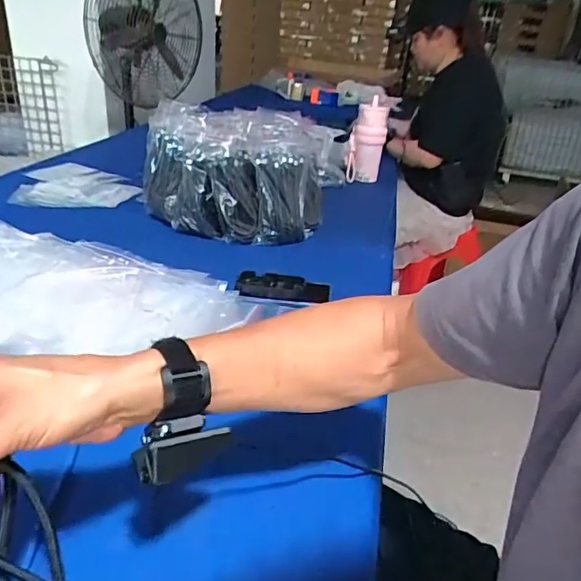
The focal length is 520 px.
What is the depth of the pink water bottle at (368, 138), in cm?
161.2
